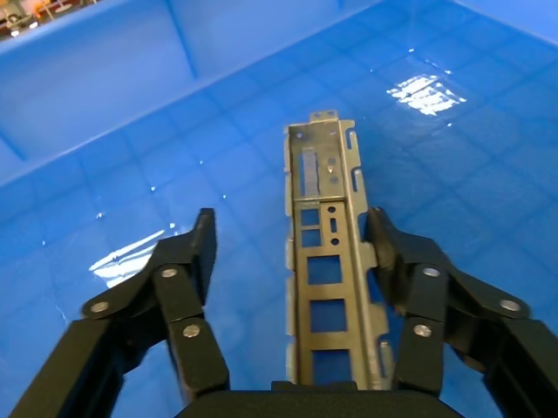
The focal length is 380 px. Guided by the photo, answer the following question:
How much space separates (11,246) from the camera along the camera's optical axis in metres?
0.212

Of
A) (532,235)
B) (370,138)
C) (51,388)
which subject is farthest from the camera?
(370,138)

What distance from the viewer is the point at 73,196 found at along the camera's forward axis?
228 mm

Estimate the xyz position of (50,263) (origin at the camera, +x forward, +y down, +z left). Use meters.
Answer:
(0.202, 0.030, 0.125)

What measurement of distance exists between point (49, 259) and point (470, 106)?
0.830 ft

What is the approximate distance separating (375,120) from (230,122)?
9.1 cm

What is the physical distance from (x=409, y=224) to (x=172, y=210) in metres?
0.126

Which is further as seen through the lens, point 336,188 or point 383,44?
point 383,44

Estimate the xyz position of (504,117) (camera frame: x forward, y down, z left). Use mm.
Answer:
(214, -51, -125)

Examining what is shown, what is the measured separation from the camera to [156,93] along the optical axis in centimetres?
25.5

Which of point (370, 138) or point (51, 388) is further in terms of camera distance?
point (370, 138)

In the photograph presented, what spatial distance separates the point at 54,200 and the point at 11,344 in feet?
0.286

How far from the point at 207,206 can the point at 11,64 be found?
0.131 m

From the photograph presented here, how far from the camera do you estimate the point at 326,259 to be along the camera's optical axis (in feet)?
0.587

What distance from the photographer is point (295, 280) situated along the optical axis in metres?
0.166

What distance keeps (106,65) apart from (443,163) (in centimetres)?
20.3

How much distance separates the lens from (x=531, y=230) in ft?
0.571

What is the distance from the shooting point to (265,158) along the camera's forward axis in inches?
8.83

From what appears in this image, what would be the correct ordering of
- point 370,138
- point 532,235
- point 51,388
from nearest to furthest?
point 51,388
point 532,235
point 370,138

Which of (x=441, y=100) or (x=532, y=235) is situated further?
(x=441, y=100)

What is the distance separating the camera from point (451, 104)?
22.6 centimetres

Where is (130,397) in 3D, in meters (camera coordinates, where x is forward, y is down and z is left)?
(0.157, 0.080, 0.063)

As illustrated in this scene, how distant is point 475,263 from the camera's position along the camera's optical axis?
17.0cm
